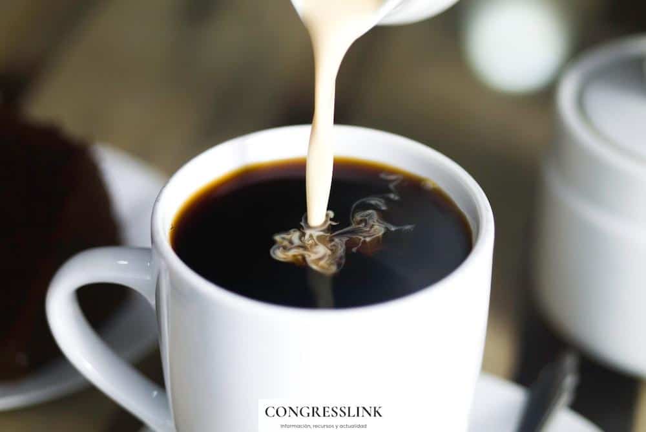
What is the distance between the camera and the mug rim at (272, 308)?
I'd say 302 millimetres.
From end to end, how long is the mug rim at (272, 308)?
Estimated 82 millimetres.
